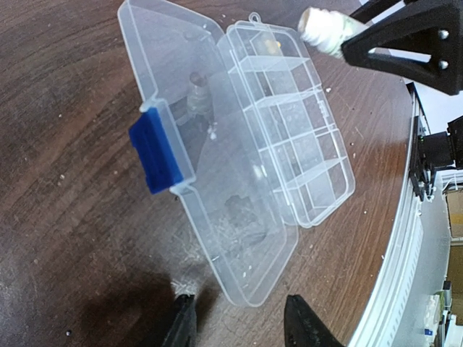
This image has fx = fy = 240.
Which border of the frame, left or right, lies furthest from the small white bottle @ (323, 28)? left
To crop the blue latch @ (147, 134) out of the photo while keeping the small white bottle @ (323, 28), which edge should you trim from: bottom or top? bottom
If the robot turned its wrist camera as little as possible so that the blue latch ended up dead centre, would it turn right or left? left
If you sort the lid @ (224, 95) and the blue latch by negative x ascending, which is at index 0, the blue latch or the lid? the lid
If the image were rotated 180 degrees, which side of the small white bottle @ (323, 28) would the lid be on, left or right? right
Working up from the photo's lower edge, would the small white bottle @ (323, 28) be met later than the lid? yes
